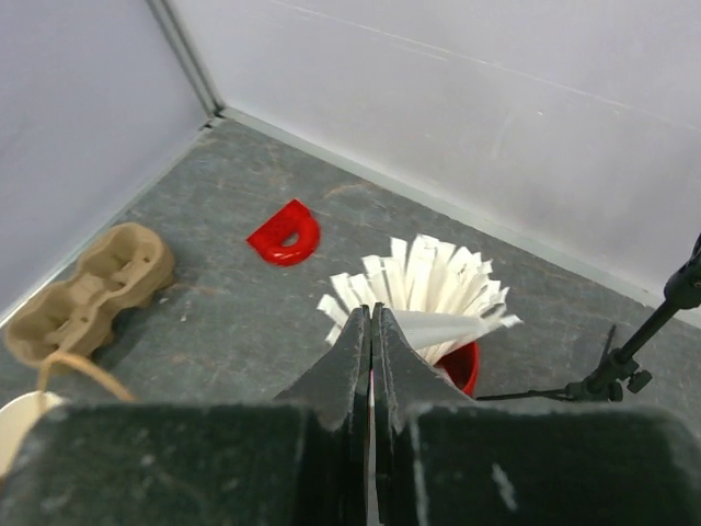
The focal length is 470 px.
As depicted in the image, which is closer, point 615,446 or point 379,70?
point 615,446

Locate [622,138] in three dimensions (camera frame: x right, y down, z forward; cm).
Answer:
(26.6, -12.2, 44.6)

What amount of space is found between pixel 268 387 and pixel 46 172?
19.12 inches

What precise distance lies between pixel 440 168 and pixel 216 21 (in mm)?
402

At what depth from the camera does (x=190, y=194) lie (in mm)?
781

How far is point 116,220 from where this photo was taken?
2.577 ft

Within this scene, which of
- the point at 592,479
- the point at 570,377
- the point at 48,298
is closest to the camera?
the point at 592,479

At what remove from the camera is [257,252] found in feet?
2.277

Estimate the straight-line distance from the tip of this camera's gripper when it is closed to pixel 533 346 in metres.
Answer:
0.463

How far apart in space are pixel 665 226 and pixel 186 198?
2.203 ft

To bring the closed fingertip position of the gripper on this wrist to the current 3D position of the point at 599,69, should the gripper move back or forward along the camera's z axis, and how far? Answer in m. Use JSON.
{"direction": "forward", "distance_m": 0.262}

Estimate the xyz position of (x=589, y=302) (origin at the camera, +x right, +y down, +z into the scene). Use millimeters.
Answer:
(297, 50, 569)

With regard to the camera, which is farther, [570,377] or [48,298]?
[48,298]

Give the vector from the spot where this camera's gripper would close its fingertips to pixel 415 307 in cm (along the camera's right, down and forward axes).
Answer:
(4.7, 1.9, 23.7)

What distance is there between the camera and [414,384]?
0.085 meters

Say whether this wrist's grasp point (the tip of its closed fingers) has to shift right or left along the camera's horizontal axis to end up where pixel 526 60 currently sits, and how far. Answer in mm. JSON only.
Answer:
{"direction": "right", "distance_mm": 164}

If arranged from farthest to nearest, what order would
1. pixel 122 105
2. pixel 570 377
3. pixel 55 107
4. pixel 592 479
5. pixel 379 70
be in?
pixel 122 105
pixel 55 107
pixel 379 70
pixel 570 377
pixel 592 479

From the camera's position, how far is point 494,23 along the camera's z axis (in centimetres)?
44.2

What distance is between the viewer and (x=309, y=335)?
612 millimetres

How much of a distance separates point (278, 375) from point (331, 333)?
0.085m

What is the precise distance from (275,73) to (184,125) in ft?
0.855

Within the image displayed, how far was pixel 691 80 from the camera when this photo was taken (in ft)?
1.215

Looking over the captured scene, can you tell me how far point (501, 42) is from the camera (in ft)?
1.486

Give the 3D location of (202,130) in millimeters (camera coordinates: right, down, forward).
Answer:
(-266, -238, 867)

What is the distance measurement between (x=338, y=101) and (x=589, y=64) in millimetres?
356

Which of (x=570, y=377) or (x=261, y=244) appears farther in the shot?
(x=261, y=244)

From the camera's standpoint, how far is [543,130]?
499 millimetres
